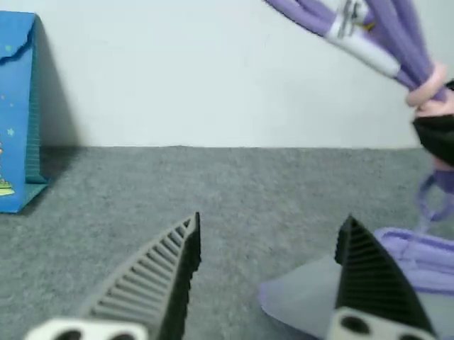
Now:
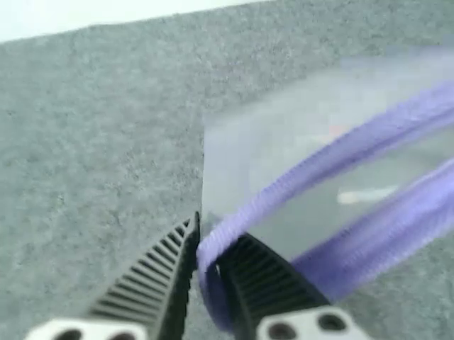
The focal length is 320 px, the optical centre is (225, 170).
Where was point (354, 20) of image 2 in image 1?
[382, 172]
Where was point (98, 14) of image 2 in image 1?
[184, 139]
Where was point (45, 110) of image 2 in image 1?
[130, 200]
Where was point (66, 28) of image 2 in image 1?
[158, 144]
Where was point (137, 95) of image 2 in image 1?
[202, 201]
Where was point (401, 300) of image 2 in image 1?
out of view
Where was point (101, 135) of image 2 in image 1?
[168, 226]
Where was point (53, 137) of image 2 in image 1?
[132, 221]
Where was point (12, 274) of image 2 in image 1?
hidden
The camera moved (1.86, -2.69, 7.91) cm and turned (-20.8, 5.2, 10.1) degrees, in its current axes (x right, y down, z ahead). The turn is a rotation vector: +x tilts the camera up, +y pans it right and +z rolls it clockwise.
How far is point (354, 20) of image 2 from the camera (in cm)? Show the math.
Match in image 1: (382, 172)
Lens distortion: small
Without the rotation = (382, 172) rotated by (20.8, -5.2, -10.1) degrees = (346, 26)
Parallax in x = 346 - 354 = -8 px, too small to triangulate
Depth ~ 40.8 cm
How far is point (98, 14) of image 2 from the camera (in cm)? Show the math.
Match in image 1: (184, 139)
Lens distortion: small
Without the rotation = (184, 139) rotated by (20.8, -5.2, -10.1) degrees = (131, 22)
Parallax in x = 131 - 98 = 33 px
Pixels from centre = 131 - 225 = -94 px
Depth = (focal length * move right - pixels from centre * move ahead) / parallax = (320 * 1.86 - (-94) * 7.91) / 33 = (595.2 - (-743.54)) / 33 = 1338.74 / 33 = 40.6 cm
